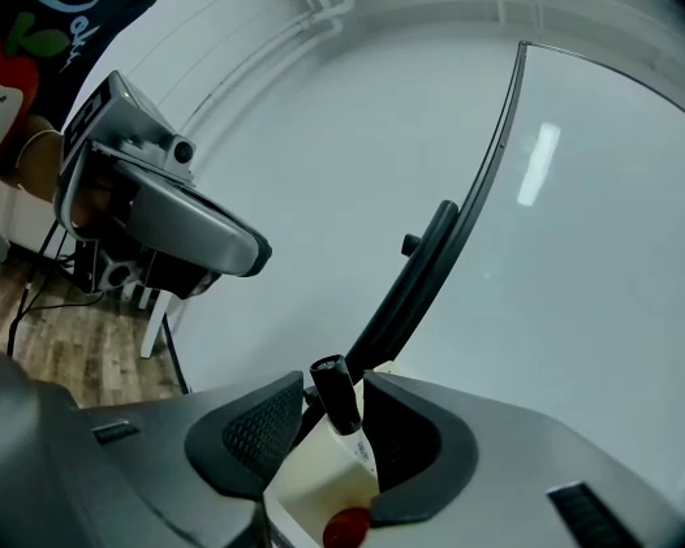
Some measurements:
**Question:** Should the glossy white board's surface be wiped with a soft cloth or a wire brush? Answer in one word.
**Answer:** Cloth

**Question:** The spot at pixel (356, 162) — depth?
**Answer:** 69.3 cm.

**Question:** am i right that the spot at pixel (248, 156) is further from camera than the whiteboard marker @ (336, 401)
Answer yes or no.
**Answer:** Yes.

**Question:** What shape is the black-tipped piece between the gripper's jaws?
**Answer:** It is roughly cylindrical.

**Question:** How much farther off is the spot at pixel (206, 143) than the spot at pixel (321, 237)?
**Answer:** 33.9 cm.

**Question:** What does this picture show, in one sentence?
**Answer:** A gripper's dark jaws are around a black-tipped object near a whiteboard on a white wall, with another grey device held up at the left.

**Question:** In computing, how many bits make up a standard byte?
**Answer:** Eight bits

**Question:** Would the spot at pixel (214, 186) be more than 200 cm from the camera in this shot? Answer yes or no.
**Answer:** No.

